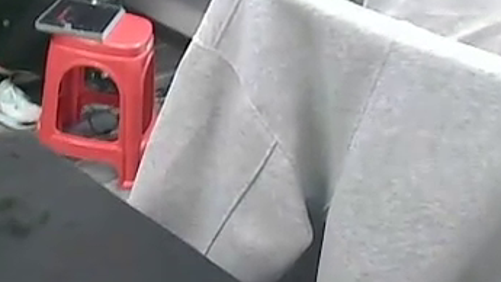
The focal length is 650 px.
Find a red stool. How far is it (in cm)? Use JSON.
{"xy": [124, 55], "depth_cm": 180.5}
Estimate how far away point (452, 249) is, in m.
0.640
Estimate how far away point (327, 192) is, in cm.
73.8
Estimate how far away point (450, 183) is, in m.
0.615
